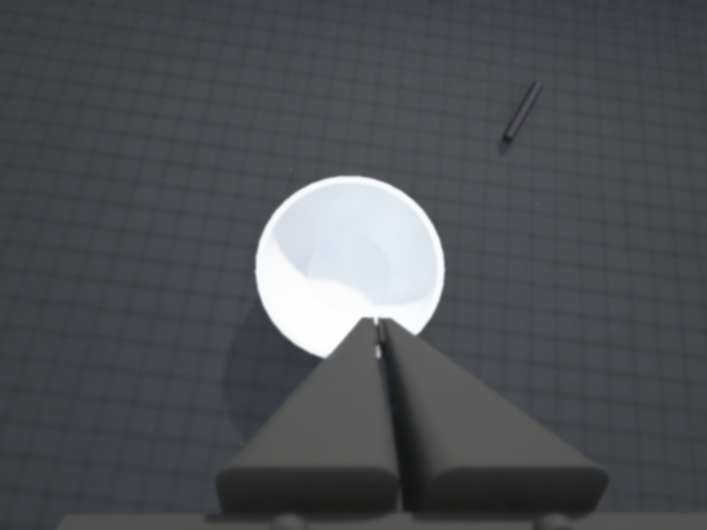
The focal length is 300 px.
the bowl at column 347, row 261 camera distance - 7.6 in
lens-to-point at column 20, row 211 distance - 7.7 in
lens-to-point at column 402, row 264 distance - 7.5 in
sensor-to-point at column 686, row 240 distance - 8.3 in
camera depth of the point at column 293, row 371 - 7.2 in
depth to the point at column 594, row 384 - 7.5 in
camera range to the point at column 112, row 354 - 7.1 in
